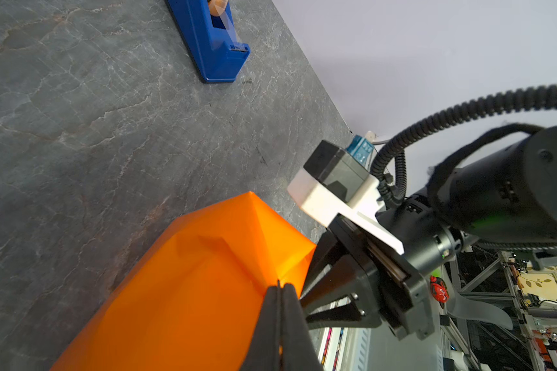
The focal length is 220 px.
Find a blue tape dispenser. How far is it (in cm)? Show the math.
Pixel: (210, 34)
Edges: (183, 38), (232, 16)
Size in pixels = √((232 − 183)² + (38 − 16)²) = 54 px
Real size ≈ 7.6 cm
Depth = focal length × real size ÷ size in pixels = 220 × 7.6 ÷ 54 = 31.0 cm
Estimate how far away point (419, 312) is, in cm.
14.8
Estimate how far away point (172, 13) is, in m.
0.323
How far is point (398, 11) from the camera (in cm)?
49.2
